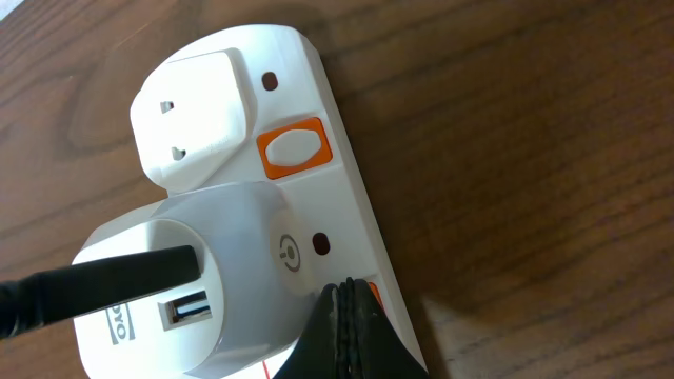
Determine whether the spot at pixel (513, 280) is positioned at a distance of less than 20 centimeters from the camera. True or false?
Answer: True
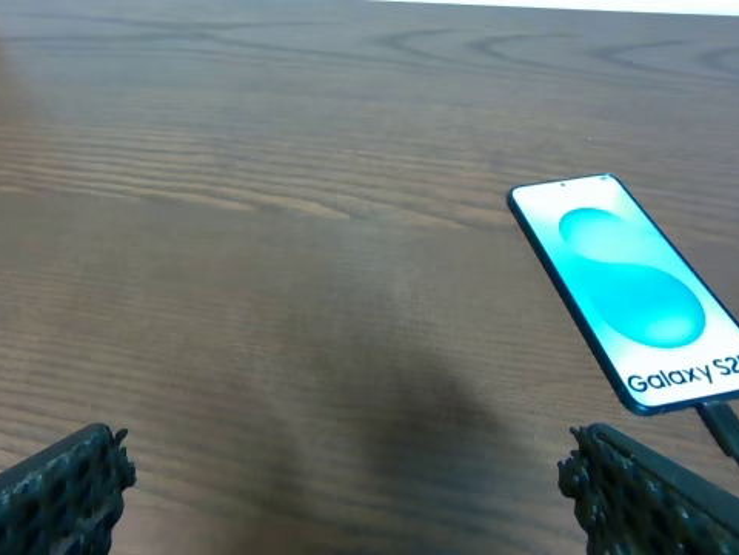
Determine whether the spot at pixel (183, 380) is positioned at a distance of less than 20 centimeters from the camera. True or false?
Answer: False
